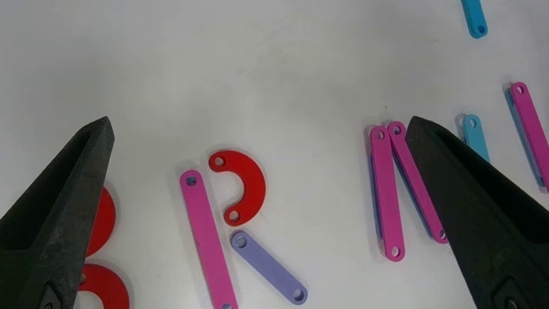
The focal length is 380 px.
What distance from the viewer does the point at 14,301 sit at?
0.210 ft

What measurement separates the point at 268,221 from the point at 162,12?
8.66 inches

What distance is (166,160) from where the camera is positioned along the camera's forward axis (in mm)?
329

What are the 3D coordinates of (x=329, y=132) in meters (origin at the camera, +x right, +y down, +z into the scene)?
(0.053, -0.022, 0.379)

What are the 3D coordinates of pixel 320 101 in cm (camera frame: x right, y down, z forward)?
(4.4, -5.2, 38.1)

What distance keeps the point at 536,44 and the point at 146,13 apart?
44.6cm

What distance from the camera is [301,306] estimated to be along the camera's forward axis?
0.349 metres

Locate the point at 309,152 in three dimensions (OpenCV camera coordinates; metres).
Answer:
(0.032, -0.002, 0.370)

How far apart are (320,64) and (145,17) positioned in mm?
177

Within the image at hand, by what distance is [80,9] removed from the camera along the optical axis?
1.058 feet

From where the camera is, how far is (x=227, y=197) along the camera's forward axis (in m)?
0.341

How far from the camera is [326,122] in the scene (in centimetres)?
38.0

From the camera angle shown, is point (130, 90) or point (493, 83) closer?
point (130, 90)

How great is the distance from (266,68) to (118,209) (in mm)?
190

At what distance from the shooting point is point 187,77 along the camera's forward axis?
344 mm

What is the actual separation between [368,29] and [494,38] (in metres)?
0.159

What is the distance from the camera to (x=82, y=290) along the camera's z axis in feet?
0.962

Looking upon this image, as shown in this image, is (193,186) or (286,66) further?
(286,66)

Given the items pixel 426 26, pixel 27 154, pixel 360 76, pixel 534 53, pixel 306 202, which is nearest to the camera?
pixel 27 154

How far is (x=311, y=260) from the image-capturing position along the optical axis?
357 millimetres

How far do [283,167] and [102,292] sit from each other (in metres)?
0.190

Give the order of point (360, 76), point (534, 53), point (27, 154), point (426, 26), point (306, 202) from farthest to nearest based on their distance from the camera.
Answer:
1. point (534, 53)
2. point (426, 26)
3. point (360, 76)
4. point (306, 202)
5. point (27, 154)

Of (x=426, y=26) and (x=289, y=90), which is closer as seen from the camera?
(x=289, y=90)
